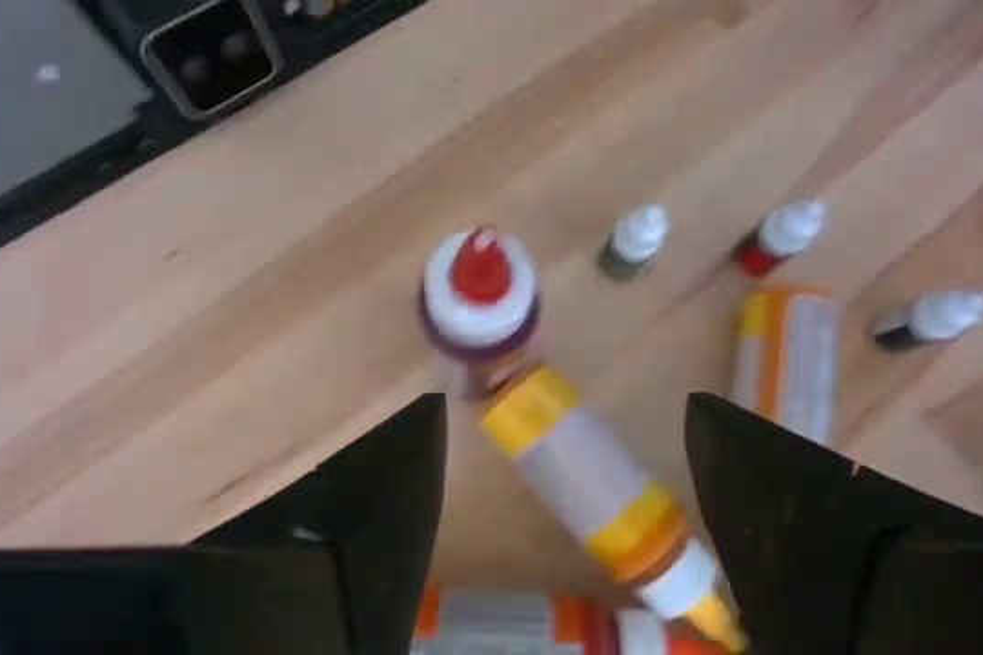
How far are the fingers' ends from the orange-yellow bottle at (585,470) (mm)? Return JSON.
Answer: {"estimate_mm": 92}
